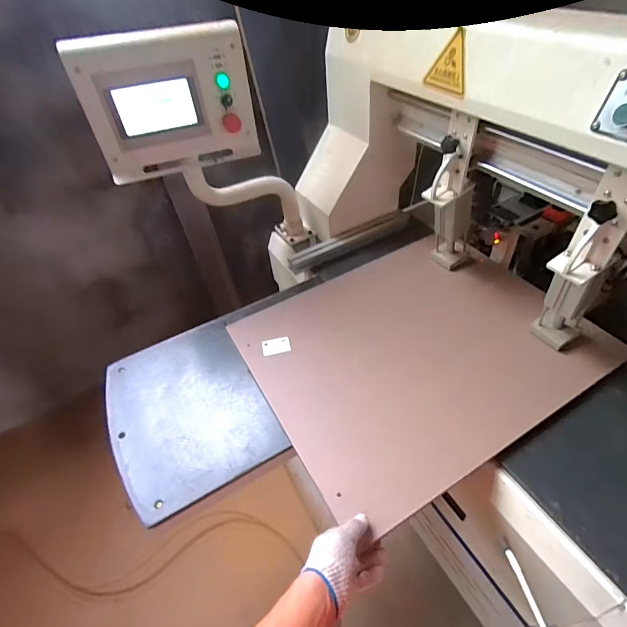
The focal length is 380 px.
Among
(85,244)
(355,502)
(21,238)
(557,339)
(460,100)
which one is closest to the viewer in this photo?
(355,502)

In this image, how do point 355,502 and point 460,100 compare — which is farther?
point 460,100

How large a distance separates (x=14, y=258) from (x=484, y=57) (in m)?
1.46

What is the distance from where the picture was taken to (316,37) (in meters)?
1.22

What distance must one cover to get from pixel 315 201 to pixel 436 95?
1.418 ft

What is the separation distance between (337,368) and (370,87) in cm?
66.4

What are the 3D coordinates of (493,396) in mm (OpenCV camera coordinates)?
(346, 160, 734)

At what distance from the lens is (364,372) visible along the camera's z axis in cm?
81.5

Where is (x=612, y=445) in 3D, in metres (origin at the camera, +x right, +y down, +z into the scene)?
(0.527, 0.233, 0.673)

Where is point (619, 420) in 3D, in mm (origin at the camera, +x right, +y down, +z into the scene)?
(561, 196, 699)

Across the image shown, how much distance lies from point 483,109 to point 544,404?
0.55 m

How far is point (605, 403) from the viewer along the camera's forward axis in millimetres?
718

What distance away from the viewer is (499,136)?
0.75 m

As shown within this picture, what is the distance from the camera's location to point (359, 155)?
1012 millimetres

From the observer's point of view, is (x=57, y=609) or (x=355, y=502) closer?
(x=355, y=502)

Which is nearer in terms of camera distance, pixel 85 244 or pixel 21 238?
pixel 21 238

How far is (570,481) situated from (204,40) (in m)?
1.08

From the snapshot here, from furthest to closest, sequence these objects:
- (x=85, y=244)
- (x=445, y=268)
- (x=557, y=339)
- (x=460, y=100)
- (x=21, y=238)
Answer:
(x=85, y=244), (x=21, y=238), (x=445, y=268), (x=557, y=339), (x=460, y=100)

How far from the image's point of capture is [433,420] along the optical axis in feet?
2.41

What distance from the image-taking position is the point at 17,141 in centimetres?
114.1

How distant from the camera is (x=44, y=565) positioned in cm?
135.9

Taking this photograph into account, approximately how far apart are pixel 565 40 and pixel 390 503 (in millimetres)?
746

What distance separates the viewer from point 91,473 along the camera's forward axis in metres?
1.49
